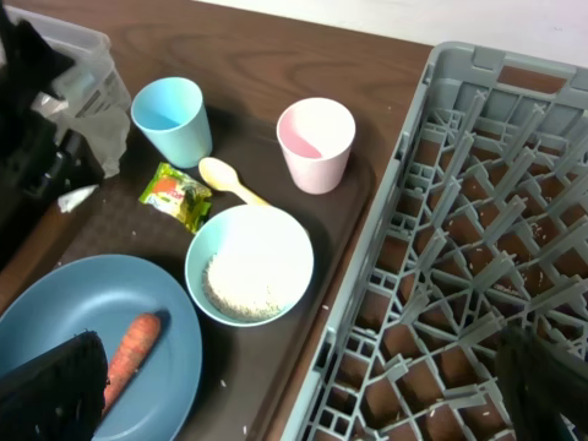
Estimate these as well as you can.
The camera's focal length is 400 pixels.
Which way should I slide the picture under the crop box to centre the carrot, right or left?
a. right b. left
=> a
Suppose the image is cut down the middle and the two halves trade places. Would the carrot then sit in the right-hand half?
a. no b. yes
=> b
